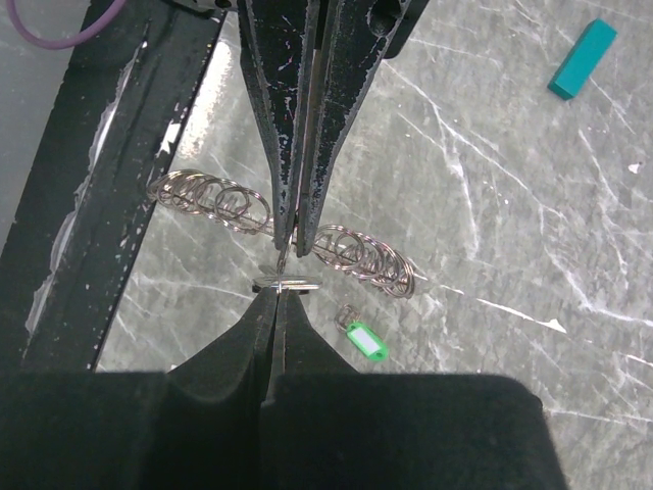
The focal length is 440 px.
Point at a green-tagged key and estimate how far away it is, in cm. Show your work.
Location: (372, 347)
Edges: (349, 324), (384, 358)
Apparent span = √((384 - 349)² + (358 - 324)²) = 49 px
Physical span ≈ 5.0 cm
Distance from the camera = focal length × physical span / apparent span = 440 × 5.0 / 49 = 44.9 cm
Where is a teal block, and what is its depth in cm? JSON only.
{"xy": [571, 76], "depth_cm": 42.7}
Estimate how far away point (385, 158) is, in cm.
43.6
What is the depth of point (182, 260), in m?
0.433
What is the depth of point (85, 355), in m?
0.432
